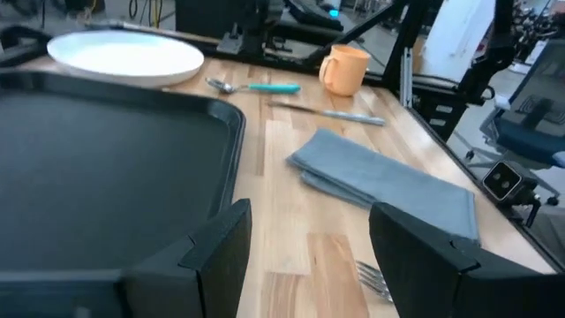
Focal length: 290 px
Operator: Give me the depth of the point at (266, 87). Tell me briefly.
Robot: About 42.2 cm from the camera.
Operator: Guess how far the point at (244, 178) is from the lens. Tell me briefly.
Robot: Close to 28.1 cm.
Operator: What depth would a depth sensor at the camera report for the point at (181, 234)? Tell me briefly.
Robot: About 22.0 cm.
